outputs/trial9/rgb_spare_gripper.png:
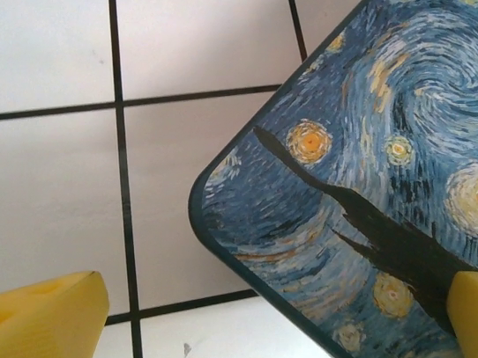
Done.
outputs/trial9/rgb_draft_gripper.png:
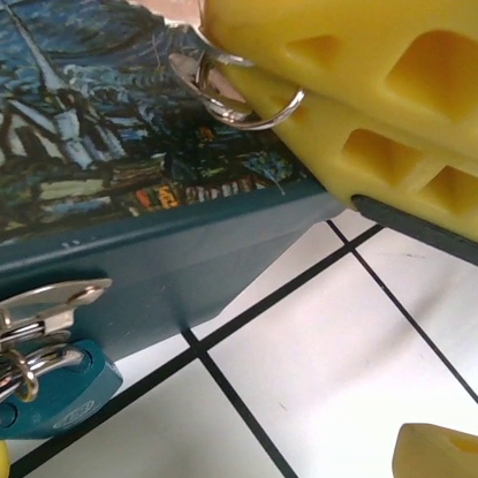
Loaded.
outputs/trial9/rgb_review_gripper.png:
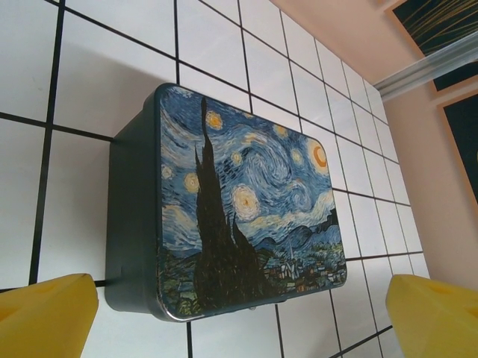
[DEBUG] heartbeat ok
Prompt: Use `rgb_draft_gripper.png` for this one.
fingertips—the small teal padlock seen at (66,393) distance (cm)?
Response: 2.9

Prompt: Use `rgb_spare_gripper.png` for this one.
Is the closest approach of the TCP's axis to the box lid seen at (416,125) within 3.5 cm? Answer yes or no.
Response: no

